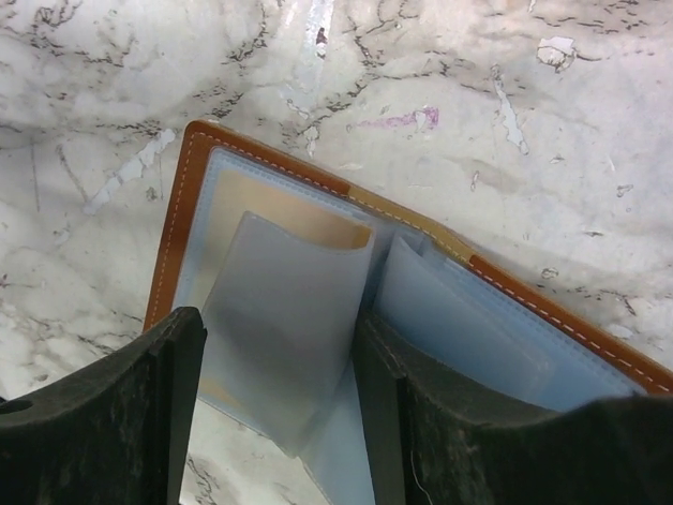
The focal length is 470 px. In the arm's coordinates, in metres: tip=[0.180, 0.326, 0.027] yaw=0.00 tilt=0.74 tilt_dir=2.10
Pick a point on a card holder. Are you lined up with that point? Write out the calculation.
Card holder: pixel (281, 307)
Going straight down, the gripper lands at: (276, 317)
Error right in the picture ≈ 0.003 m
Error up in the picture ≈ 0.004 m
Picture right, in the arm's axes = (cos(yaw), sin(yaw)) = (cos(0.00), sin(0.00)) = (1.000, 0.000)
Picture up, in the arm's axes = (-sin(yaw), cos(yaw)) = (0.000, 1.000)
Move = error right · picture right + error up · picture up = 0.003 · (1.000, 0.000) + 0.004 · (0.000, 1.000) = (0.003, 0.004) m
Target = tip + move = (0.180, 0.326) + (0.003, 0.004) = (0.183, 0.330) m
Length of the move = √(0.003² + 0.004²) = 0.005 m
Lined up (within 0.02 m)? 0.005 < 0.02, so yes
